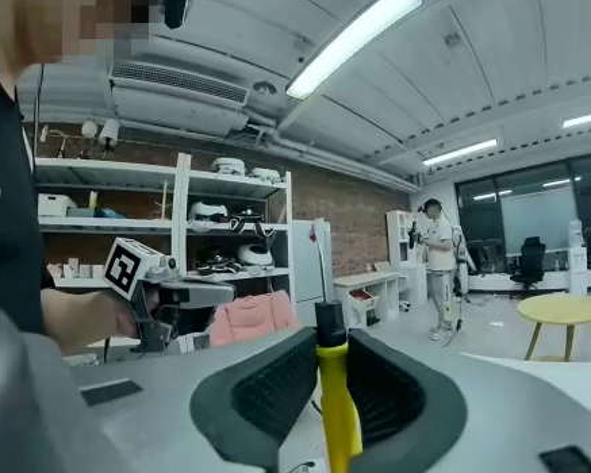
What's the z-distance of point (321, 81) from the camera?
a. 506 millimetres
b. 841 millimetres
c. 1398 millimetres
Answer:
c
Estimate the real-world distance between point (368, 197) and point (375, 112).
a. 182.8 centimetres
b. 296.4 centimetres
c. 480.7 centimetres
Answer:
a
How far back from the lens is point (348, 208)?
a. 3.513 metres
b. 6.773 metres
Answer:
a
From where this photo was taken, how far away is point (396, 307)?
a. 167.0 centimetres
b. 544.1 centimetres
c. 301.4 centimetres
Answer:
c
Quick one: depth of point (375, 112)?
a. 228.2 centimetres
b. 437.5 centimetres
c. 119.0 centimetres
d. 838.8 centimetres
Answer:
a
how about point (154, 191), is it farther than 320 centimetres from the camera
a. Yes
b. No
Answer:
b
